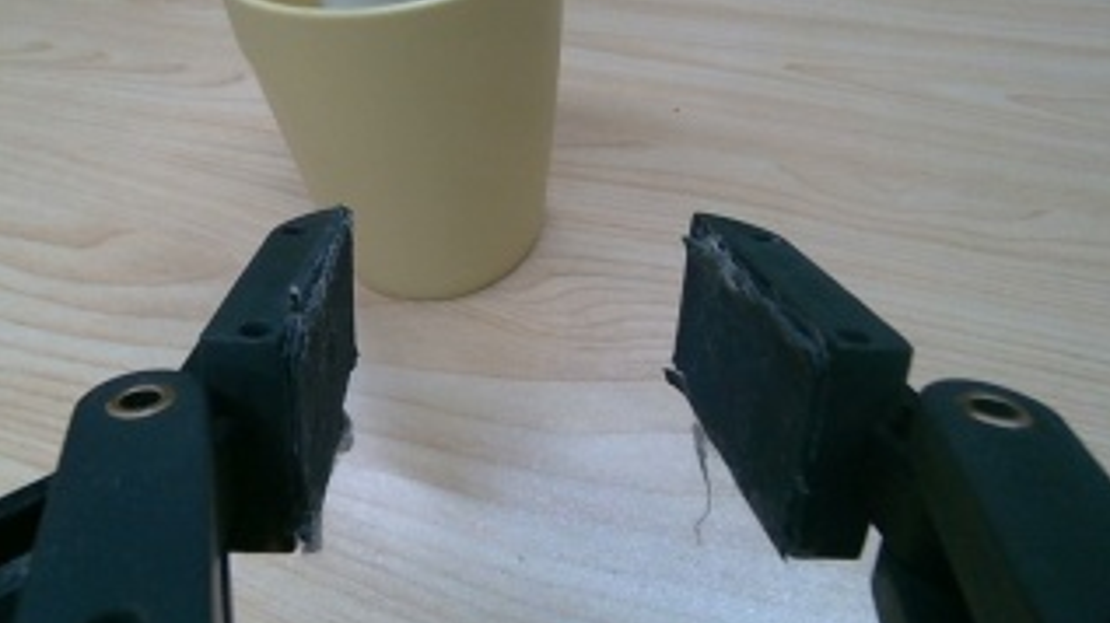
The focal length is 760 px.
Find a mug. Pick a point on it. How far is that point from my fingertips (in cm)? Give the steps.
Where the fingertips would meet: at (517, 288), depth: about 11.2 cm
Mug: at (418, 89), depth: about 16.9 cm
Ahead = object depth - fingertip depth = 16.9 - 11.2 = 5.7 cm
Right of the fingertips: about -1.7 cm
Down from the fingertips: about -4.1 cm
Distance = sqrt(ahead^2 + right^2 + down^2) = sqrt(5.7^2 + (-1.7)^2 + (-4.1)^2) = 7.2 cm
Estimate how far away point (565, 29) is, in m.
0.33
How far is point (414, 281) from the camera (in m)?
0.22
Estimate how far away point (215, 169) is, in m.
0.29
